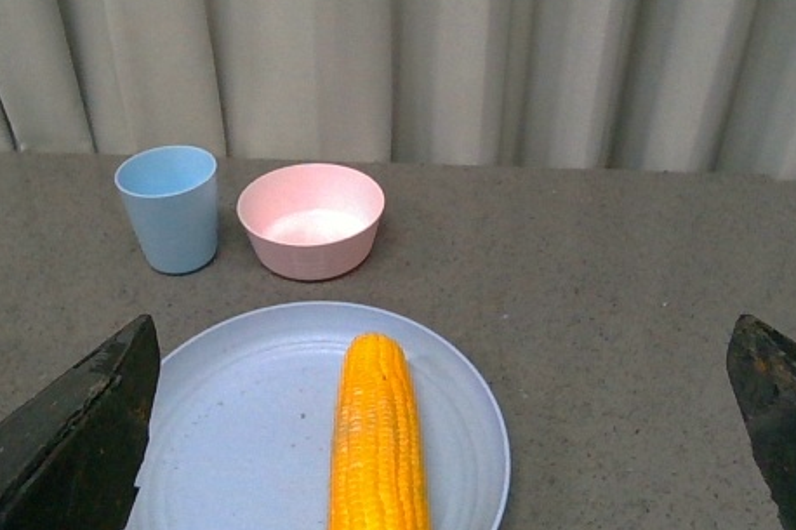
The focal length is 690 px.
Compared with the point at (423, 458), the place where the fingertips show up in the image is higher.
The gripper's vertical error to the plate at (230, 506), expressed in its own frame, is 272 millimeters down.
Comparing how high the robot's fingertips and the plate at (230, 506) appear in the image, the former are higher.
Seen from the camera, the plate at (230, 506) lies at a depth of 373 millimeters.
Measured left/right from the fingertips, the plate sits 86 millimeters to the left.
